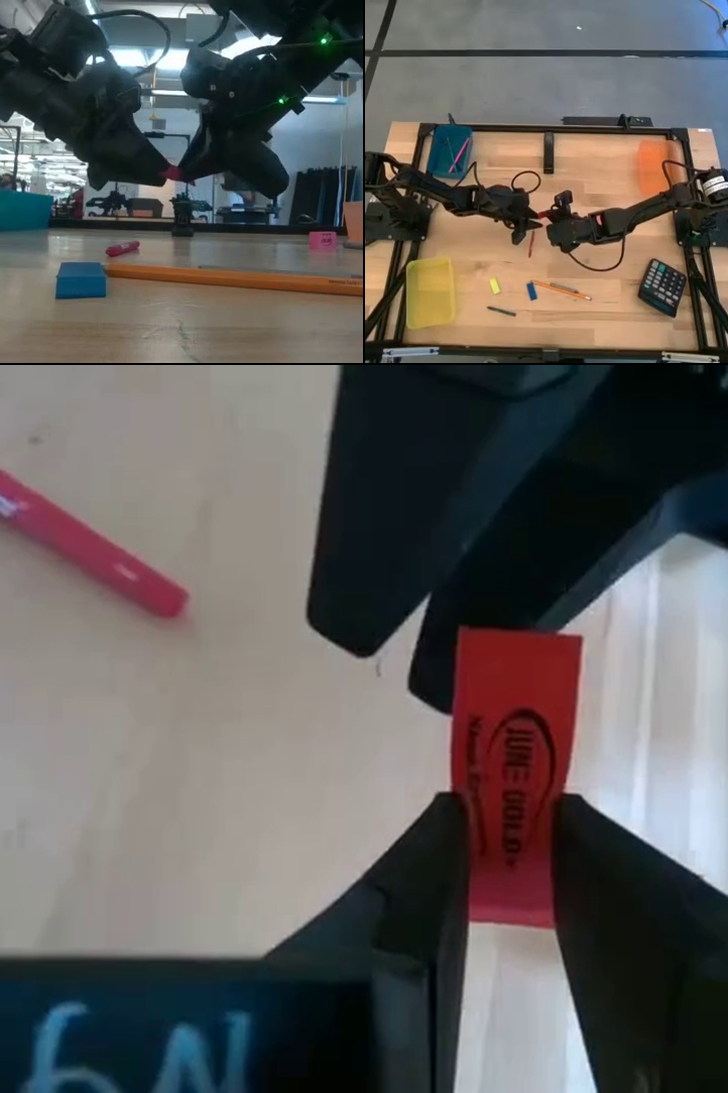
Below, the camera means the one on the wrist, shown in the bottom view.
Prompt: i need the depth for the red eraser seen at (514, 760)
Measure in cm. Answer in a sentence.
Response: From where the picture was taken, the red eraser seen at (514, 760) is about 10.9 centimetres away.

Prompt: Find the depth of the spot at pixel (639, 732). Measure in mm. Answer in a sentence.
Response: The camera sees the spot at pixel (639, 732) at a depth of 301 millimetres.

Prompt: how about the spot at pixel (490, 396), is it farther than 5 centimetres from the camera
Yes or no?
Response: yes

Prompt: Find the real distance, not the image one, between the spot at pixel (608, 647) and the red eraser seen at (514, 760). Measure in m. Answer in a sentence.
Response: Going straight from the spot at pixel (608, 647) to the red eraser seen at (514, 760) covers 0.207 metres.

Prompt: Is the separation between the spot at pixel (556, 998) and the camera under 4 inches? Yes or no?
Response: no

